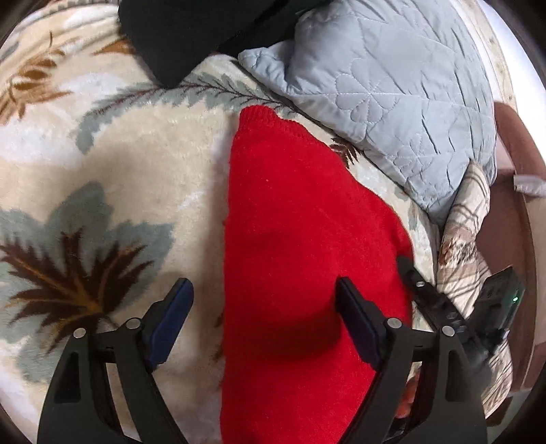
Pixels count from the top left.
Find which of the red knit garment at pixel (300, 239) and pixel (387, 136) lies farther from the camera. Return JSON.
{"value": "pixel (387, 136)"}
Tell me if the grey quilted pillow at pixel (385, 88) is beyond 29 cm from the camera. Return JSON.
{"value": false}
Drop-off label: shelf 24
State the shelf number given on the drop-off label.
The drop-off label gives shelf 24.
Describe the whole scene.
A red fabric item lies on a cream cloth printed with brown and grey leaves. A grey quilted item and a white fabric with dark line patterns are behind it, with something mauve at the right edge. Black gripper parts reach in from the bottom, the right and the top.
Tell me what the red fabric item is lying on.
The red fabric item is lying on a cream cloth with a leaf print.
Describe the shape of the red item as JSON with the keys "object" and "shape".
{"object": "red item", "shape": "elongated with a rounded top"}
